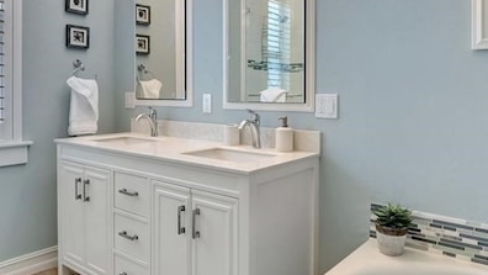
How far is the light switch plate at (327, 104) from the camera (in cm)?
189.7
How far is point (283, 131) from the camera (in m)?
1.937
